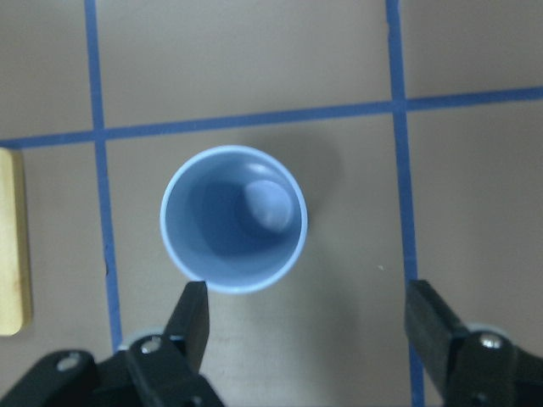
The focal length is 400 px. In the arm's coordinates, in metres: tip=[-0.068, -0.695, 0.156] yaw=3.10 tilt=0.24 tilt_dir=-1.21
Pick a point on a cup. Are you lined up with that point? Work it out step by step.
Cup: at (234, 211)
Where the gripper would land: (316, 254)
Offset right in the image ≈ -0.063 m
Offset up in the image ≈ 0.033 m
Image right, in the arm's axes = (cos(yaw), sin(yaw)) = (cos(3.10), sin(3.10)) = (-0.999, 0.042)
Image up, in the arm's axes = (-sin(yaw), cos(yaw)) = (-0.042, -0.999)
Move = offset right · image right + offset up · image up = -0.063 · (-0.999, 0.042) + 0.033 · (-0.042, -0.999) = (0.062, -0.036) m
Goal = tip + move = (-0.068, -0.695) + (0.062, -0.036) = (-0.006, -0.731) m
Distance to move = √(0.062² + (-0.036)²) = 0.072 m
Lined up (within 0.02 m)? 0.072 ≥ 0.02, so no
